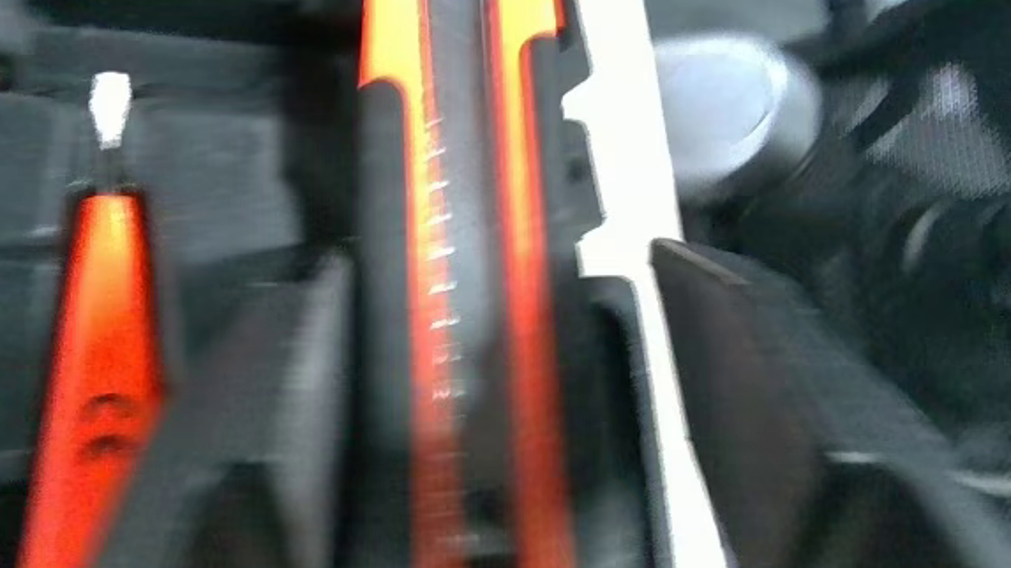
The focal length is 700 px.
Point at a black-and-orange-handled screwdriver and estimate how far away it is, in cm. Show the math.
Pixel: (106, 390)
Edge pixels: (53, 357), (163, 375)
Size in the image = √((163 - 53)² + (375 - 357)²) = 111 px
True size ≈ 1.4 cm
Depth = focal length · true size / size in the image = 700 · 1.4 / 111 = 8.8 cm
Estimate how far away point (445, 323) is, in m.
0.096
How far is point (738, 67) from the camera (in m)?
0.374
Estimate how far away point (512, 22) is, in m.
0.110
